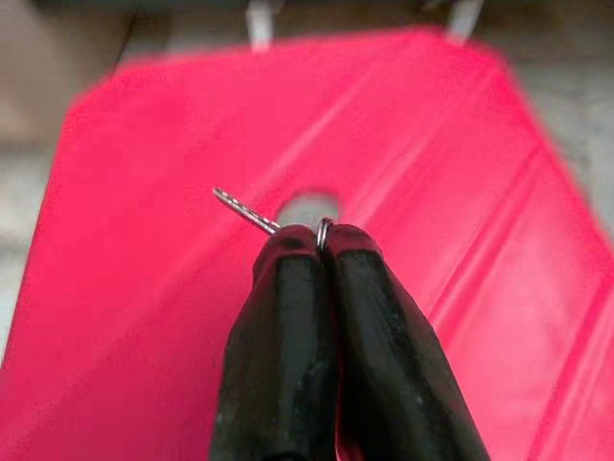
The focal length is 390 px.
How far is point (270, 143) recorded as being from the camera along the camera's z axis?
7.22 inches

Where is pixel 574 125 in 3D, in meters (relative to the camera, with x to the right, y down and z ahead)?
(0.536, -0.201, 0.767)

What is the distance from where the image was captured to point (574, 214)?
16.4cm

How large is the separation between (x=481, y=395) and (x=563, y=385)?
0.029m

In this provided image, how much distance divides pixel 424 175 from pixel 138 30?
0.952 metres

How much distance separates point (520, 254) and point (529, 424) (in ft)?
0.204

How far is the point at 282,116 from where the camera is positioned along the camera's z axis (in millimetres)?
192

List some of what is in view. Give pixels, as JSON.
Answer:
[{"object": "small silver key ring", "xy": [322, 233]}]

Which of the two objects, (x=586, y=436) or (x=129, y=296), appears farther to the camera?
(x=129, y=296)

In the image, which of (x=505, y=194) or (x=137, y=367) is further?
(x=505, y=194)

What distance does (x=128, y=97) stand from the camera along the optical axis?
0.665 feet

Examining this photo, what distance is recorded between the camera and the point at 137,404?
128 millimetres

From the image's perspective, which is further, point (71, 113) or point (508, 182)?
point (71, 113)

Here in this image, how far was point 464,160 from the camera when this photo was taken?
0.178 m

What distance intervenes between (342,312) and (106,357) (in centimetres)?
11.1

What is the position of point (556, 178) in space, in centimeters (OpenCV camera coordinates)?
(11.4, -2.2, 17.4)

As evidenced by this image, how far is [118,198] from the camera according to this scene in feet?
0.557

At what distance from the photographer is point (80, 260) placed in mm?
156
